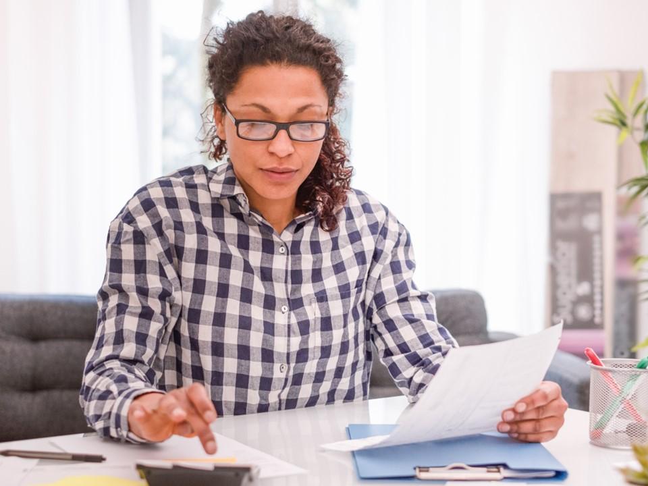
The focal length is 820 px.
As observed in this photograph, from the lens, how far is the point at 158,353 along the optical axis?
1365 mm

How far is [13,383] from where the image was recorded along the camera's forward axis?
2.03 metres

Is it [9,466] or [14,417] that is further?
[14,417]

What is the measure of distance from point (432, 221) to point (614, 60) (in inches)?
38.0

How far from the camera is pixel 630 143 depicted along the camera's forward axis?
3.21 metres

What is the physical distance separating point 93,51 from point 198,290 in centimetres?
181

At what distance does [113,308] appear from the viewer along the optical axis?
49.3 inches

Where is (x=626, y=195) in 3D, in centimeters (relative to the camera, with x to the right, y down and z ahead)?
(118, -19, 320)

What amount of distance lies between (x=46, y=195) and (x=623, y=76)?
2222 millimetres

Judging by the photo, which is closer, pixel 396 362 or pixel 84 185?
pixel 396 362

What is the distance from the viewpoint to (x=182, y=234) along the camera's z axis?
1.39 m

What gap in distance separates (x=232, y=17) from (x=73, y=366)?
5.14 ft

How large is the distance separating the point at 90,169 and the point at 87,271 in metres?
0.37

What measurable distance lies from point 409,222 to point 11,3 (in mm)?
1646

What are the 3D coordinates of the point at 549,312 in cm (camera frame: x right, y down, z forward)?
(89, 27, 323)

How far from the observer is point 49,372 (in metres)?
2.07

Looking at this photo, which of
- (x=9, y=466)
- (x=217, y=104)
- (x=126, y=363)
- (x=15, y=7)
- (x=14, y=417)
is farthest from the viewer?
(x=15, y=7)

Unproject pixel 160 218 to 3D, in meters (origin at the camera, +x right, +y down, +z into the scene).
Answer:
(-0.28, -0.04, 1.37)

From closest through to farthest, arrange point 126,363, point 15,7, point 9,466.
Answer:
1. point 9,466
2. point 126,363
3. point 15,7

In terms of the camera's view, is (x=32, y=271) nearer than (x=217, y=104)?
No

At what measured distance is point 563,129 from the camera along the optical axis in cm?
321

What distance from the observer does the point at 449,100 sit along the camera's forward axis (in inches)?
127

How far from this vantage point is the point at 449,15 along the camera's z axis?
10.6 ft
